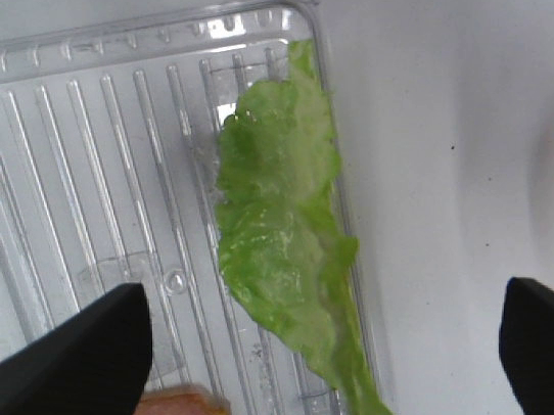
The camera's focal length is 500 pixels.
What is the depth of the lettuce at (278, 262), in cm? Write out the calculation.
Real span ~ 5.1 cm
Edges: (222, 275), (358, 245)
Apparent span = sqrt((358 - 222)**2 + (275 - 245)**2) = 139 px
Depth = focal length * real span / apparent span = 500 * 5.1 / 139 = 18.3 cm
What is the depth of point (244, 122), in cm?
17.4
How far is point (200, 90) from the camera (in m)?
0.17
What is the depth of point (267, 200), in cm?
17.2
